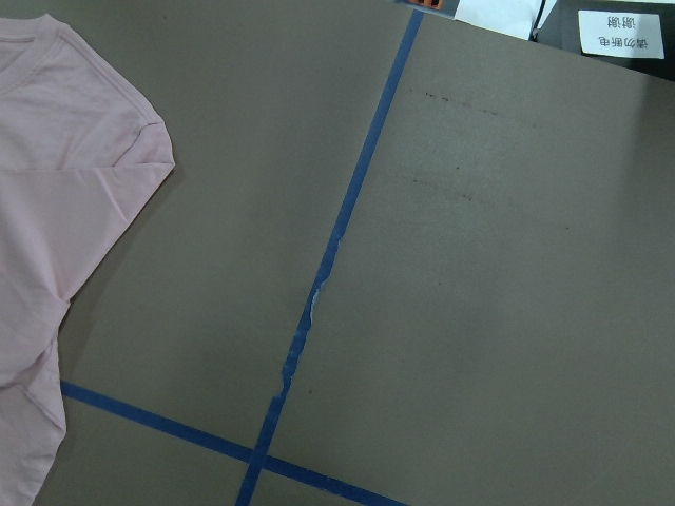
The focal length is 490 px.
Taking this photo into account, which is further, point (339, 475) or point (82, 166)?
point (82, 166)

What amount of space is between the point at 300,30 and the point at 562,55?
234 mm

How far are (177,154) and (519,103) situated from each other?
29.6cm

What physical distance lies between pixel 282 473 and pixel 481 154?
29.8cm

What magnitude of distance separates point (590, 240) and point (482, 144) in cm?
11.7

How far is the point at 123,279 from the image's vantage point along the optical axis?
15.34 inches

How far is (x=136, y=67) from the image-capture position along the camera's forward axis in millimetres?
431

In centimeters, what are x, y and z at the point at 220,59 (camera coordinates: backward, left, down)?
(-43.1, 10.4, -17.0)

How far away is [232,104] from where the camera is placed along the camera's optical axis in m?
0.422

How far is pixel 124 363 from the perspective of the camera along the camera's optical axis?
1.229ft

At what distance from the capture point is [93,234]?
0.396 m

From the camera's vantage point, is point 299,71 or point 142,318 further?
point 299,71

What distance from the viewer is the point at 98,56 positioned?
17.00 inches

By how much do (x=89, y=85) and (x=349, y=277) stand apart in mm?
284

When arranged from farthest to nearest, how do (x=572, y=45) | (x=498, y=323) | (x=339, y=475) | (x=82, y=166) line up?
(x=572, y=45), (x=82, y=166), (x=498, y=323), (x=339, y=475)

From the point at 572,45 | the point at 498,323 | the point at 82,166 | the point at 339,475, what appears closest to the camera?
the point at 339,475

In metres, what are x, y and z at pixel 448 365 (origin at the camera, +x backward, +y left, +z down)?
(-0.373, -0.084, 0.087)

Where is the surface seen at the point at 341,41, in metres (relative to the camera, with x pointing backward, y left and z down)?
(-0.434, -0.002, -0.187)

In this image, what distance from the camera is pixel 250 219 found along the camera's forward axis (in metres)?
0.399

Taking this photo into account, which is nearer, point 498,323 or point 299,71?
point 498,323

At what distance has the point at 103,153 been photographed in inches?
16.23

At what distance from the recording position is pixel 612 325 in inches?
14.92

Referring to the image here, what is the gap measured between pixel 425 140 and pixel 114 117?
10.51 inches
